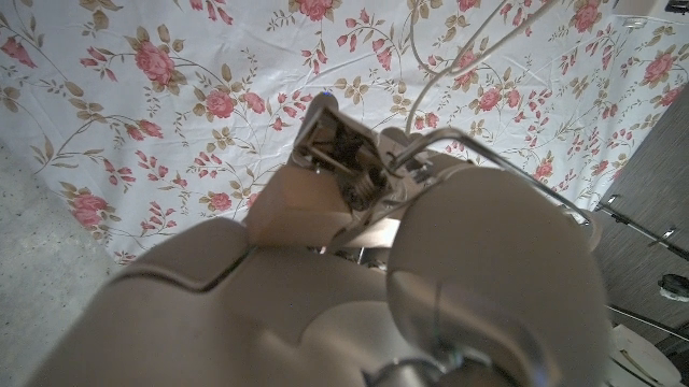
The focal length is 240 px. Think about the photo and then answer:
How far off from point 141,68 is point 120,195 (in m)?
0.275

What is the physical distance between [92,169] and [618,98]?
1.302 metres

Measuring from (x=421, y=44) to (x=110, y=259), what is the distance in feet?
3.183

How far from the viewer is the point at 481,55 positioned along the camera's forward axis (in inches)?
20.03

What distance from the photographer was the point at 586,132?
27.46 inches

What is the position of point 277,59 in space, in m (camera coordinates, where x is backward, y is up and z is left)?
(-0.439, 0.242, 0.132)

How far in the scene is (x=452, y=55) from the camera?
1.628 ft

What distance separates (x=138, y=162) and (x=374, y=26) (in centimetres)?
53.4

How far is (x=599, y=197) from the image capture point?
0.871 m

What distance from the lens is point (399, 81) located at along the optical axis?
0.504 m

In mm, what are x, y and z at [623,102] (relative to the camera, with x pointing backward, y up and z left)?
(-678, 260, -778)

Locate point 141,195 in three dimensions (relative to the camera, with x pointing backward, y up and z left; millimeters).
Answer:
(-536, 14, 466)

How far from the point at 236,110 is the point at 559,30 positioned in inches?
27.83

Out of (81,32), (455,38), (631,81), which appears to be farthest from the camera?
(631,81)

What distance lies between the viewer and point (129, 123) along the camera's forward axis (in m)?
0.450

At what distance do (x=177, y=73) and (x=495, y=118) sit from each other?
2.275ft

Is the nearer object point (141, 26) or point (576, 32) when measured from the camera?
point (141, 26)

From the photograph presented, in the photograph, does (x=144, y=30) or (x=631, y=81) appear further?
(x=631, y=81)

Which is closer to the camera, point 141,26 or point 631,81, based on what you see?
point 141,26

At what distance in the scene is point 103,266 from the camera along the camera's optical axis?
709mm

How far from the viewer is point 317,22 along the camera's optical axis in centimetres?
41.9

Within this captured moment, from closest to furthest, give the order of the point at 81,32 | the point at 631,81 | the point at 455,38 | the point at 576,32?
the point at 81,32, the point at 455,38, the point at 576,32, the point at 631,81

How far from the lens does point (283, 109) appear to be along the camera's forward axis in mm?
491
